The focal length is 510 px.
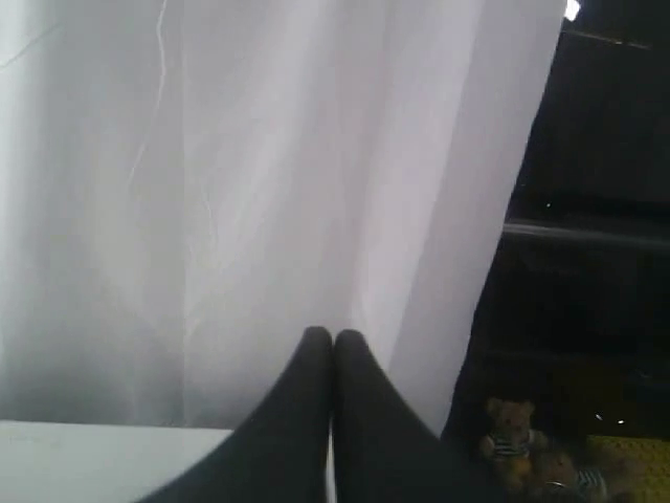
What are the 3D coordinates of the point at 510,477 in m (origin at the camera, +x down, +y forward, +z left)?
(0.732, 1.544, -0.523)

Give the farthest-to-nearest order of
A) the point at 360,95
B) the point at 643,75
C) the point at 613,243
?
the point at 613,243
the point at 643,75
the point at 360,95

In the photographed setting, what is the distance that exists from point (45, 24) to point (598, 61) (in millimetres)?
1049

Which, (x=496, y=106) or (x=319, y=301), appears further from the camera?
(x=319, y=301)

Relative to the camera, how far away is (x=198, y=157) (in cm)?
63.8

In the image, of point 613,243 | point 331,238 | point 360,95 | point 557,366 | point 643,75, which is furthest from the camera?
point 557,366

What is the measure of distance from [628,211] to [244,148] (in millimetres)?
1060

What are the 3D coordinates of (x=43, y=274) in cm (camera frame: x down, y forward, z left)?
(5.8, 69.3, 38.6)

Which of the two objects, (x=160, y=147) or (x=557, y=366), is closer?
(x=160, y=147)

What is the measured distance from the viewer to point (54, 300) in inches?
27.94

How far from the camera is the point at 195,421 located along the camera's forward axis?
0.81 metres

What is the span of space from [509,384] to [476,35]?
1368 mm

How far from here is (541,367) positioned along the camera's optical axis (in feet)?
5.45

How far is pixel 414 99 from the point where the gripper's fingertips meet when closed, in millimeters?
539

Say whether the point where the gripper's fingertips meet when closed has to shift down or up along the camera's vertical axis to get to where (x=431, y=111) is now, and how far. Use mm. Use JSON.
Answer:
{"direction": "up", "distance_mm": 174}

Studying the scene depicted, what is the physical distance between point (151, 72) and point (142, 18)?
57 mm

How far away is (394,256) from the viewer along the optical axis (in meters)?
0.70

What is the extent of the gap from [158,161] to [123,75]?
0.344 feet

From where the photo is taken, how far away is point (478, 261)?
705mm

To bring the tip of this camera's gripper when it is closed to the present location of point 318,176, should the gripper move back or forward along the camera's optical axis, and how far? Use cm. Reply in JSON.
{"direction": "forward", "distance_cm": 53.1}

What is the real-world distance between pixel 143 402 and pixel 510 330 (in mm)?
1160

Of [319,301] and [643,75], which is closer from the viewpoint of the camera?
[319,301]

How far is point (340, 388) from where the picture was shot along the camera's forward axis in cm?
9.1

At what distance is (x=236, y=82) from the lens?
1.985 ft

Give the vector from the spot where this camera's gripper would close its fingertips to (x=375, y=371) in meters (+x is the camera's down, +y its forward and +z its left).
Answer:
(-0.005, -0.023, -0.008)

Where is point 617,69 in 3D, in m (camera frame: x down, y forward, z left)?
(-0.347, 1.129, -0.614)

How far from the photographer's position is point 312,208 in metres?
0.67
